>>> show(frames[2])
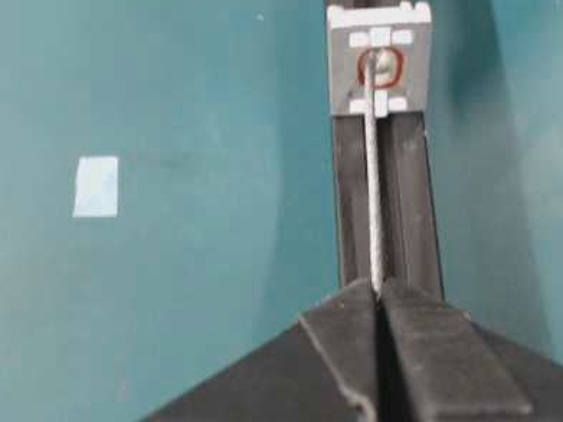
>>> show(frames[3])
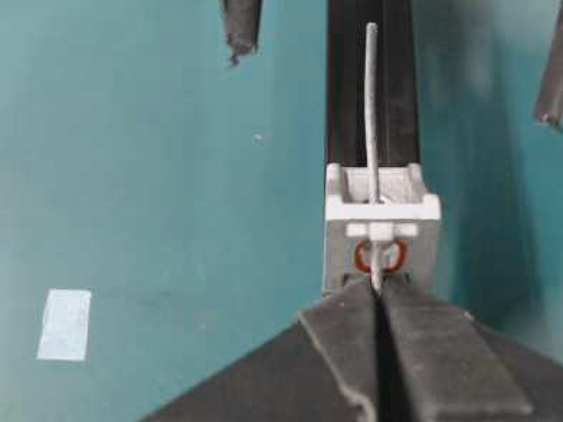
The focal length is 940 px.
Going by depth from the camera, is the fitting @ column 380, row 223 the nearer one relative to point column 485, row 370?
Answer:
Nope.
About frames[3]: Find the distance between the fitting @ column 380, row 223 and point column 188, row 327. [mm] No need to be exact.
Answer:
62 mm.
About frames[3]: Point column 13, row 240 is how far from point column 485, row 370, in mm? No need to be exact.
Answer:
153 mm.
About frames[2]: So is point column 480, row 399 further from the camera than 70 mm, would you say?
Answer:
Yep.
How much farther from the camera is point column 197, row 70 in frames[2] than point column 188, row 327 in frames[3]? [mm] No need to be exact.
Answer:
41 mm.
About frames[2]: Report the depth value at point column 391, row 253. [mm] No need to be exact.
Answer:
184 mm.
